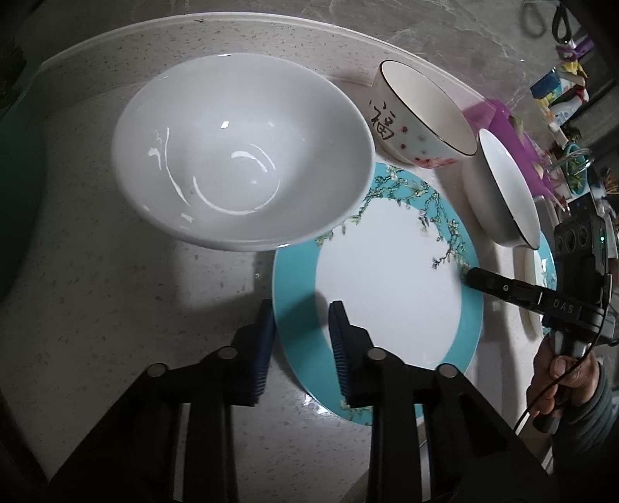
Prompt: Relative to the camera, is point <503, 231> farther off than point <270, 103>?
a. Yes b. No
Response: a. Yes

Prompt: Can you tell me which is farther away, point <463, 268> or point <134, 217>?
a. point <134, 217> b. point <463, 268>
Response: b. point <463, 268>

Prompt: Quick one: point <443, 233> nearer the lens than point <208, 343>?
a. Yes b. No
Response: b. No

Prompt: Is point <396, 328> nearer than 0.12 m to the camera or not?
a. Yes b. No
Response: b. No

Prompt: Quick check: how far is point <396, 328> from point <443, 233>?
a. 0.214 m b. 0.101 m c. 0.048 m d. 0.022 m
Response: b. 0.101 m

